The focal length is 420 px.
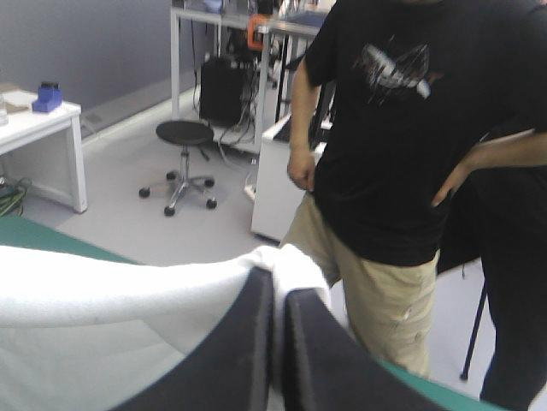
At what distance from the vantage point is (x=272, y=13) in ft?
8.692

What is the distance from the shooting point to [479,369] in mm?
1793

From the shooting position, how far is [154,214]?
2.584m

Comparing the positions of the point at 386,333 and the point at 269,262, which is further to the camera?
the point at 386,333

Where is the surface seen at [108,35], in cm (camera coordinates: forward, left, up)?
(318.8, 122.3, 112.2)

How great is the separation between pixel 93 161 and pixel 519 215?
9.152 ft

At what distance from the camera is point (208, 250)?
2.342 meters

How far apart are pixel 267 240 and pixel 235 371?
2432 millimetres

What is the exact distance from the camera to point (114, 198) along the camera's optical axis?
269.2 cm

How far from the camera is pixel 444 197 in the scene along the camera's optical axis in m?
0.860

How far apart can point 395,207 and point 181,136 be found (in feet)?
5.975

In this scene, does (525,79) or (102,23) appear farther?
(102,23)

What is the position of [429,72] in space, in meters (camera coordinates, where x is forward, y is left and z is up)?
(0.718, -0.265, 0.191)

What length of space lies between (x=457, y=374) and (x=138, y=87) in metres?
3.222

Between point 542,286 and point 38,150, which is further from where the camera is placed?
point 38,150

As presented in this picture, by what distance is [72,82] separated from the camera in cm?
300.4

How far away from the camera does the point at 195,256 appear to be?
7.492ft
